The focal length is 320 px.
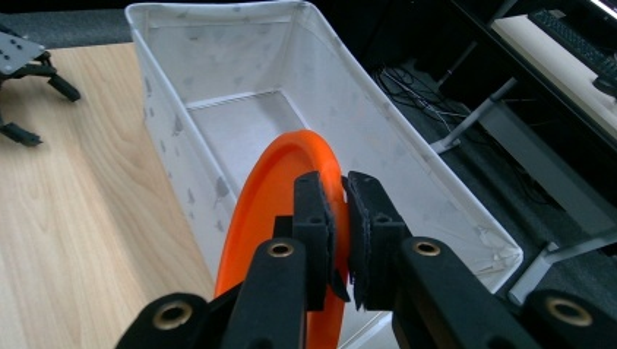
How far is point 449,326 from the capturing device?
0.05 m

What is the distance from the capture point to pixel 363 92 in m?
0.48

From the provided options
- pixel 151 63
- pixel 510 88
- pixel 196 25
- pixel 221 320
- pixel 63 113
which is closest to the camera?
pixel 221 320

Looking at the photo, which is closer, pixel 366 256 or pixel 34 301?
pixel 366 256

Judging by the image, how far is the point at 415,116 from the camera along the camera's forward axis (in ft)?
6.22

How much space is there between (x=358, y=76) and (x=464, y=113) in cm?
186.2

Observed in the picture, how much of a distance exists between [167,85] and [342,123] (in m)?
0.30

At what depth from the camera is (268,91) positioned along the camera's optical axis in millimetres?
628

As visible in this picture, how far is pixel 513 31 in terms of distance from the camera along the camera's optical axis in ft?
3.59

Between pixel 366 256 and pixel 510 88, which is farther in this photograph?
pixel 510 88

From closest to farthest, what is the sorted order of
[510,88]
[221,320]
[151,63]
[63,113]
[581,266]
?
[221,320]
[151,63]
[63,113]
[510,88]
[581,266]

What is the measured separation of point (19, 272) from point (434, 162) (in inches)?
20.02

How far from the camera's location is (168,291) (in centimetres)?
39.3

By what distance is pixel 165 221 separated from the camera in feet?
1.43

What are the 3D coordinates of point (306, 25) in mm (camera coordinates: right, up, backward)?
(-4, 247, -526)

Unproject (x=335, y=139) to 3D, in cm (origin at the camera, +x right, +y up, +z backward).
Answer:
(4.8, 6.2, -56.7)

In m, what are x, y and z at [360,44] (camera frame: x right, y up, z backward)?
(0.271, 0.680, -1.658)

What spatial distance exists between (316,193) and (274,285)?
0.04 m

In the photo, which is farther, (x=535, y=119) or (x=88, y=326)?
(x=535, y=119)

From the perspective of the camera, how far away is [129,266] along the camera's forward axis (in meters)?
0.39

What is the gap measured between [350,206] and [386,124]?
0.39 m

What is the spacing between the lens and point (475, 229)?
1.322ft

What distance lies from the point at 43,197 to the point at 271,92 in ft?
1.31
